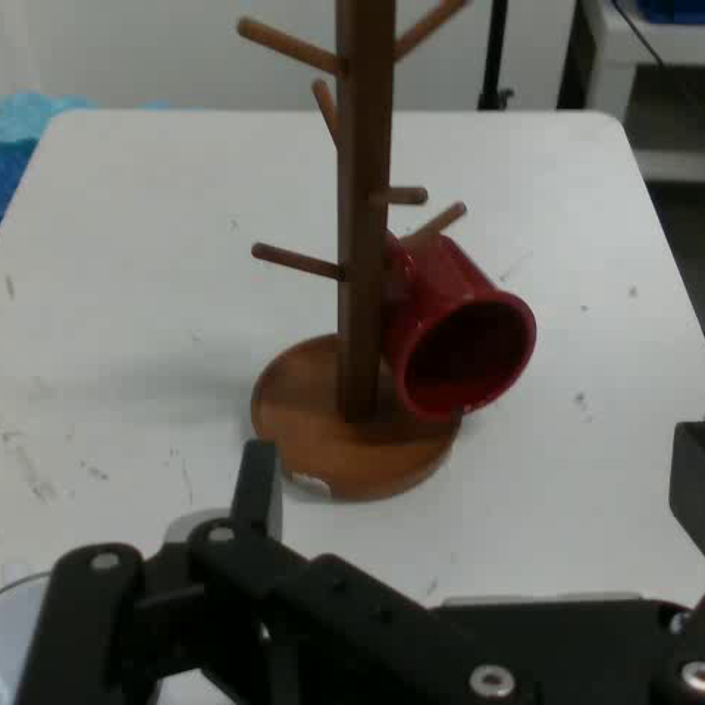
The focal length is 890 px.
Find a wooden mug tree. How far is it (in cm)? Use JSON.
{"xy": [326, 404], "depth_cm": 61.5}
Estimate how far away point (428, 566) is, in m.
0.55
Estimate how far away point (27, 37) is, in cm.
117.4
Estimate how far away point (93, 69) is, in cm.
120.2
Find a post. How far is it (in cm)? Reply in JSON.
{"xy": [366, 28], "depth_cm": 41.5}
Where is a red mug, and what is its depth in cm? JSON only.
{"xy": [460, 337], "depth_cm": 62.3}
